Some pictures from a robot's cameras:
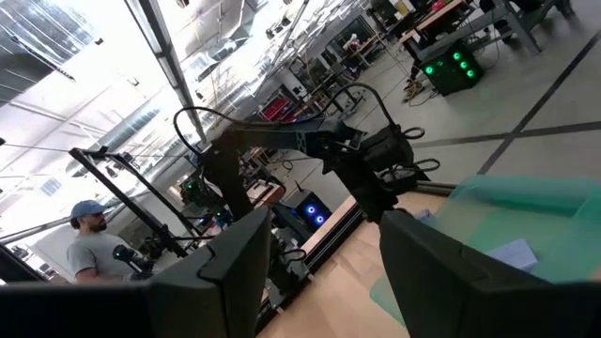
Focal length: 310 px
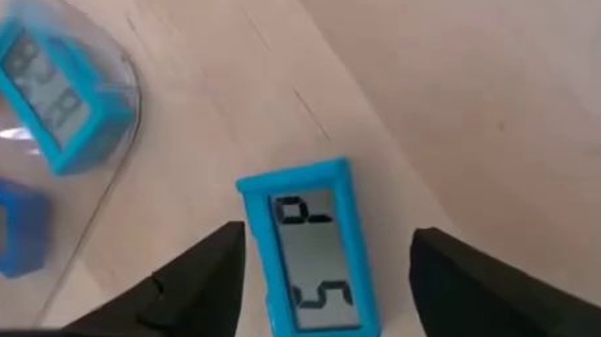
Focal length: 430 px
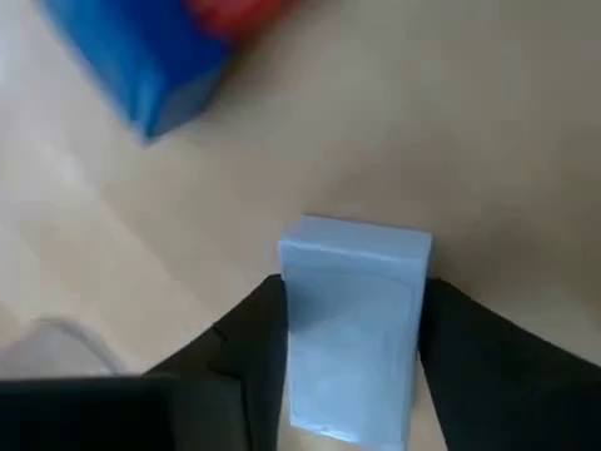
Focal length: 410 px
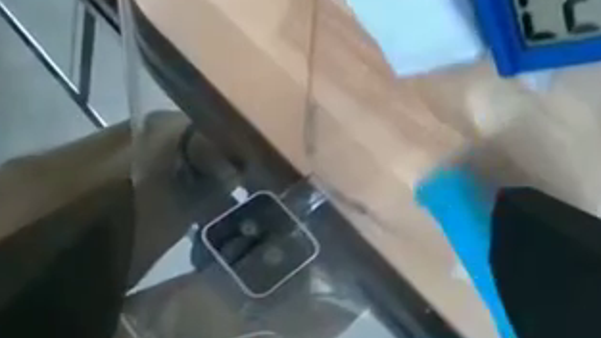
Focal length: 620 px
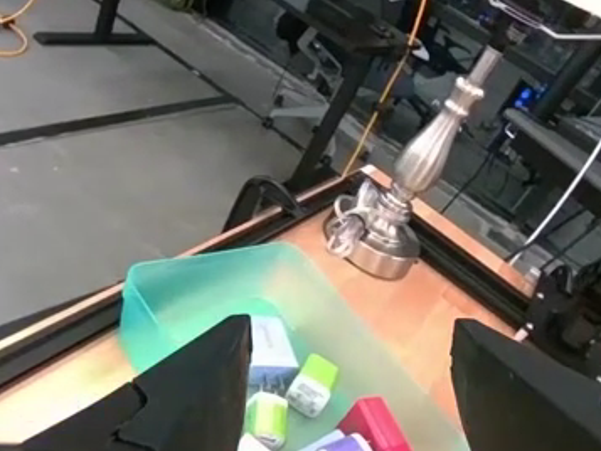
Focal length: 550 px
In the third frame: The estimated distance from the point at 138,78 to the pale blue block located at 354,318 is 67 millimeters.
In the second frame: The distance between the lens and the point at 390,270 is 142 millimeters.
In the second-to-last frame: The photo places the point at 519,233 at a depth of 97 millimeters.
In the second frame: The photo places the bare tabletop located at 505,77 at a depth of 124 millimeters.
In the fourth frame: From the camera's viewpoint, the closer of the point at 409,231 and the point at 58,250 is the point at 58,250.
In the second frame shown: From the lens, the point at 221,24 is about 152 millimeters away.
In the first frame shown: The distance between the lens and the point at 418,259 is 78 millimeters.
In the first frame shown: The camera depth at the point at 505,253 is 388 millimeters.
